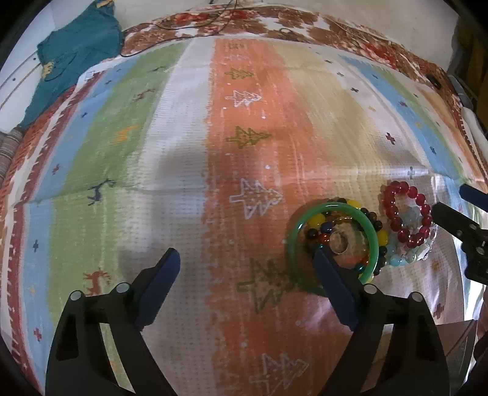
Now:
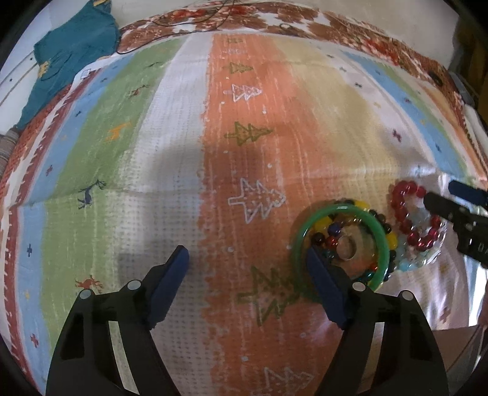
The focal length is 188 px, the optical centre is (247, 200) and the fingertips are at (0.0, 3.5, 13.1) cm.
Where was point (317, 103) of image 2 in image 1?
[313, 108]
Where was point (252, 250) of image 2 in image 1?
[251, 243]
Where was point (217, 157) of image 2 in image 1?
[219, 159]
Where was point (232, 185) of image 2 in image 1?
[233, 184]
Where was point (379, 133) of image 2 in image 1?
[373, 136]
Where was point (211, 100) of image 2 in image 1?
[213, 105]
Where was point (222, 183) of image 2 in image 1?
[224, 183]
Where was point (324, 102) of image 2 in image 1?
[320, 107]
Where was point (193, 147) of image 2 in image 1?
[197, 150]
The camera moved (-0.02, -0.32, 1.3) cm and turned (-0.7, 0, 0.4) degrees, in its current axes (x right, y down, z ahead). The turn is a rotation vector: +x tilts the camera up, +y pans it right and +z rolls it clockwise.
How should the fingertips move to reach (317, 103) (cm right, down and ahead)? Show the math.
In image 1: (313, 108)
Lens distortion: too large to triangulate
Depth ≈ 18.4 cm
Right of the camera ≈ 8.0 cm
Down from the camera ≈ -11.3 cm
From the fingertips = (right, down, depth) - fingertips = (8.0, -11.3, 18.4) - (0.0, 3.5, 13.1) = (8.0, -14.8, 5.3) cm
Between the fingers? no
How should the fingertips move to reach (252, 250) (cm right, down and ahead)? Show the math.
In image 1: (251, 243)
Lens distortion: small
Without the rotation = (251, 243) rotated by (0.7, 0, -0.4) degrees = (251, 241)
Disparity in y = 241 - 250 = -9 px, too small to triangulate
Depth ≈ 11.8 cm
Right of the camera = (x - centre x) · depth / focal length = (252 - 247) · 11.8 / 188 = 0.3 cm
Down from the camera = (y - centre y) · depth / focal length = (250 - 200) · 11.8 / 188 = 3.1 cm
From the fingertips = (right, down, depth) - fingertips = (0.3, 3.1, 11.8) - (0.0, 3.5, 13.1) = (0.3, -0.4, -1.3) cm
Between the fingers? yes
